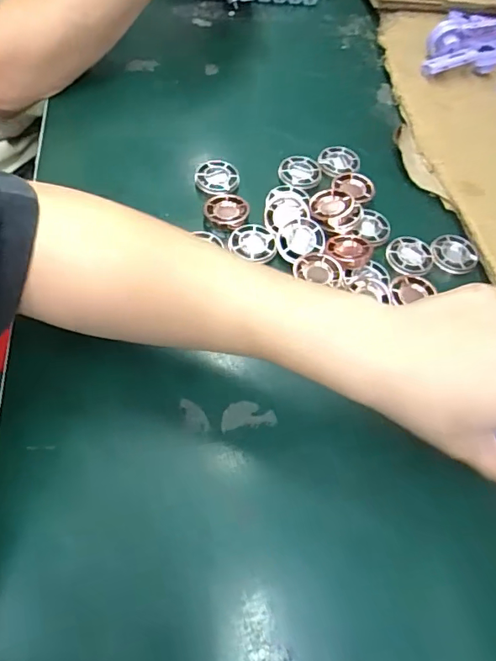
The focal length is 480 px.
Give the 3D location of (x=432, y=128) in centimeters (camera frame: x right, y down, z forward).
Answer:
(19.2, -21.0, 50.3)

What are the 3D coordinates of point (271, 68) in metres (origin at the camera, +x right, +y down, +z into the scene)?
(0.027, -0.302, 0.559)

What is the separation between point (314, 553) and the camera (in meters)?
0.292

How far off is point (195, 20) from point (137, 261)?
1.574 ft

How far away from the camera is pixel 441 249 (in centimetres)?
41.8

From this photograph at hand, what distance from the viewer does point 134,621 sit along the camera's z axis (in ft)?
0.896

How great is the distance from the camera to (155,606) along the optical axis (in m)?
0.277

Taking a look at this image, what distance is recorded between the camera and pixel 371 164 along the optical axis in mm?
484

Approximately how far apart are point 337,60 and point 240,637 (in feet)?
1.928

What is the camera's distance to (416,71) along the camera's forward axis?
551mm

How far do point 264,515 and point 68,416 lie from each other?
14.1cm

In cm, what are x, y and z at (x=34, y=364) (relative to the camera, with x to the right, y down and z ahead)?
(-13.8, 2.2, 31.4)

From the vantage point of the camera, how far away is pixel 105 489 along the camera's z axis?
30.6cm

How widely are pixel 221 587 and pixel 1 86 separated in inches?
18.60

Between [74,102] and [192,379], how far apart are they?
0.346 metres

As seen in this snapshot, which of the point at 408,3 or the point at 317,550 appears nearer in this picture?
the point at 317,550

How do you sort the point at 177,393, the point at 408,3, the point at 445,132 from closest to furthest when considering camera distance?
the point at 177,393
the point at 445,132
the point at 408,3

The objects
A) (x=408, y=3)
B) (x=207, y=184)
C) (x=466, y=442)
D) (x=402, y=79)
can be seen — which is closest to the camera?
(x=466, y=442)

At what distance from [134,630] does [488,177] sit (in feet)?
1.524

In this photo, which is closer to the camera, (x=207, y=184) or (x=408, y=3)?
(x=207, y=184)

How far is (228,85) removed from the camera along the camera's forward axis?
535 millimetres

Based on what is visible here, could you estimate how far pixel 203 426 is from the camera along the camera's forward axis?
325mm
